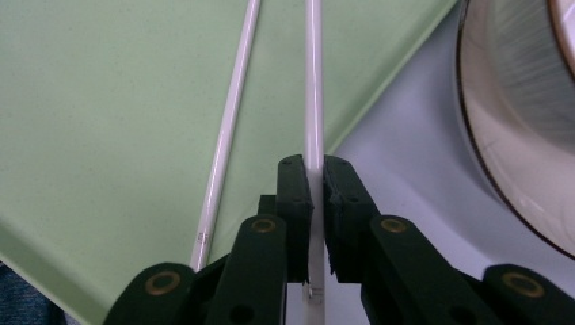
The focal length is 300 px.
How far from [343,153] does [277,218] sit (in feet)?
0.279

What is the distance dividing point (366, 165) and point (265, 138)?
0.053 m

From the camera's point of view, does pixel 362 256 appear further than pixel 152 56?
No

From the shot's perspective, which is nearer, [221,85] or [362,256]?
[362,256]

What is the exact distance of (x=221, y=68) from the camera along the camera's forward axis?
146mm

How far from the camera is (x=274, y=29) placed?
0.478 ft

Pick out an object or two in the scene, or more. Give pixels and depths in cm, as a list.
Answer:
- plate (494,156): 13.5 cm
- green tray (102,102): 14.6 cm
- white bowl (534,67): 9.0 cm

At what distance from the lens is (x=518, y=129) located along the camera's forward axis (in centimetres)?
13.8

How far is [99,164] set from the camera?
146mm

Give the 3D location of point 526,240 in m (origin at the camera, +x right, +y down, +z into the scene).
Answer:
(0.122, 0.039, 0.148)

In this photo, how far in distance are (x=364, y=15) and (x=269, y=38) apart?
48 millimetres

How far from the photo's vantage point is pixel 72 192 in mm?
146

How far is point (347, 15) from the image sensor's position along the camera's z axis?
0.477 ft

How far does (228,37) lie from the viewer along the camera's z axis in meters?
0.146

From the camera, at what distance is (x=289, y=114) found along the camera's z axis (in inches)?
5.71

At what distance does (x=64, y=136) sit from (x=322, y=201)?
13.7 centimetres

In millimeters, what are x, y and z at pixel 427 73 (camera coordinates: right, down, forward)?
(71, -45, 148)

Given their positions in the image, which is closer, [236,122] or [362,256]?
[362,256]
